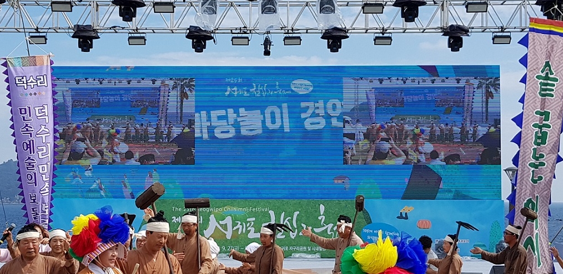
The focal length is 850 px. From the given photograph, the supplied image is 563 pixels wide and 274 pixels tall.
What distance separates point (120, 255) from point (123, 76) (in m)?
16.6

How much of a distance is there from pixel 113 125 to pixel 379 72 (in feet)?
23.8

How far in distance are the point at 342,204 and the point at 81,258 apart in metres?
16.9

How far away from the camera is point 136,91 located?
75.3 feet

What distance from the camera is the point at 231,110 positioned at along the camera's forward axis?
23043 mm

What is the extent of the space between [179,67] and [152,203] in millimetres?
14628

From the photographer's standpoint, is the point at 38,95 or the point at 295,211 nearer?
the point at 38,95

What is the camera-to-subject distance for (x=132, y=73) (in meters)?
23.0

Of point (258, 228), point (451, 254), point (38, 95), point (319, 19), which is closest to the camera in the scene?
point (451, 254)

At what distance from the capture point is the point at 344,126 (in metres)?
23.0

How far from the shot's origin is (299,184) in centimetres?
2288

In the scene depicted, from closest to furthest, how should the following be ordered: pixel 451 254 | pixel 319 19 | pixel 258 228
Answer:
pixel 451 254 < pixel 319 19 < pixel 258 228

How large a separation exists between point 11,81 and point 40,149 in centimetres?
113

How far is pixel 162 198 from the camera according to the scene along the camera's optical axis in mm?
22062

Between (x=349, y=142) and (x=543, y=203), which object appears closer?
(x=543, y=203)

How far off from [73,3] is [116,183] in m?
7.22

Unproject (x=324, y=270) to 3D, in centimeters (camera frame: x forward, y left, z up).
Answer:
(1262, -64, -199)

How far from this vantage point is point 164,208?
2196 cm

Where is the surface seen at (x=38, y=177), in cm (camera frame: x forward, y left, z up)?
(1284, 367, -61)

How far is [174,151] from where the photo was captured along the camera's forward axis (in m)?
22.8

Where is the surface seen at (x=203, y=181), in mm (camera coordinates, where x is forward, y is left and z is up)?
(22734, 2077, -1193)

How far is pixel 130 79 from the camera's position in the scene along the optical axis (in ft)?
75.4

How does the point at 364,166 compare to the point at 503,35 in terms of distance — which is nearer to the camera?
the point at 503,35
